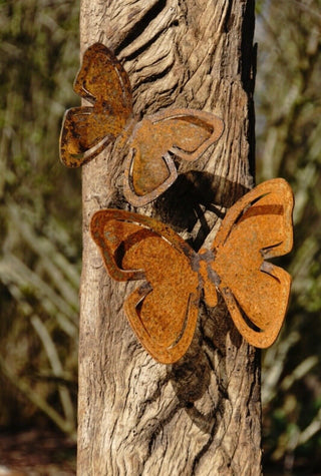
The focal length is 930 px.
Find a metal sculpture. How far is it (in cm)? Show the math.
Location: (203, 271)
Edges: (114, 279), (289, 251)
Span in the image = sqrt((289 - 114)^2 + (279 - 251)^2) = 177 px
True span ≈ 12.5 cm
Distance = focal length * true span / span in the image = 930 * 12.5 / 177 = 65.7 cm
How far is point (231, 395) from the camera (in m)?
0.701
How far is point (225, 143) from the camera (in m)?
0.706
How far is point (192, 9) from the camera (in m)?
0.704
